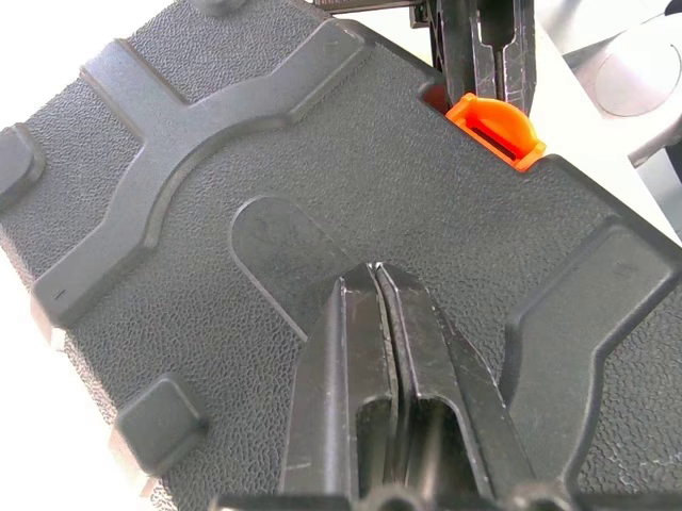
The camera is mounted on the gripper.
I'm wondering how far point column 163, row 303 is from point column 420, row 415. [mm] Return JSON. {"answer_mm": 75}
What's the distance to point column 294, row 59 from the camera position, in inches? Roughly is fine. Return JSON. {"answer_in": 5}
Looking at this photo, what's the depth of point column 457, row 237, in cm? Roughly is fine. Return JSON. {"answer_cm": 10}
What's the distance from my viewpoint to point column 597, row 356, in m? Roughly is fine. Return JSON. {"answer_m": 0.09}
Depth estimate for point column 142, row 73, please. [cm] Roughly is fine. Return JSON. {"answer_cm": 13}
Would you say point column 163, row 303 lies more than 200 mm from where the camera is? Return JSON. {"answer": false}
